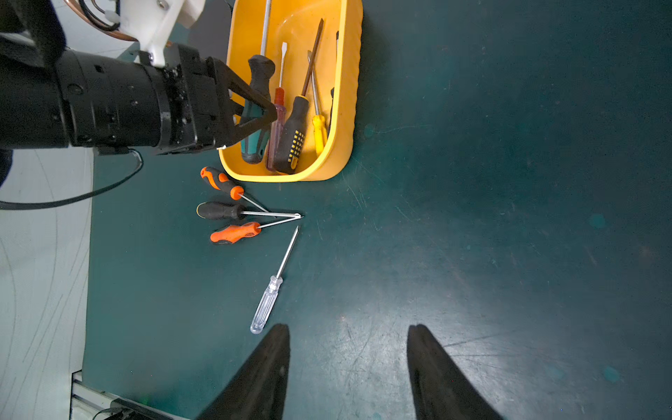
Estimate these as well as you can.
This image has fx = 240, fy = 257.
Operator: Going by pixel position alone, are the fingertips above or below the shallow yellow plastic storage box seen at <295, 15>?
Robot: In the picture, the fingertips are below the shallow yellow plastic storage box seen at <295, 15>.
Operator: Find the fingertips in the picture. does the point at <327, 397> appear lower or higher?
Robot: The point at <327, 397> is lower in the picture.
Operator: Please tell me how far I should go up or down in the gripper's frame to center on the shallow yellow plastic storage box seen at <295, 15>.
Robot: You'd move 16.7 centimetres up.
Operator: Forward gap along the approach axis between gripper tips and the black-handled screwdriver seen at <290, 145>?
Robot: About 23.5 centimetres along the axis.
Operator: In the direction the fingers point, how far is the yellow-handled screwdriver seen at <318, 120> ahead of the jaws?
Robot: Approximately 23.6 centimetres.
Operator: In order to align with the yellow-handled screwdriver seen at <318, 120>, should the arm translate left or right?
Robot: Left, as far as I can tell.
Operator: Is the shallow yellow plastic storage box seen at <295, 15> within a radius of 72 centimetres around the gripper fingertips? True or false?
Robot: true
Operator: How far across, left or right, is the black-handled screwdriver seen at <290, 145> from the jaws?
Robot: Maybe 6.2 centimetres to the left.
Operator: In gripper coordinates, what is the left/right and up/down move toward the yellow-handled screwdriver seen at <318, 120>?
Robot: Go 2.6 centimetres to the left and 4.8 centimetres up.
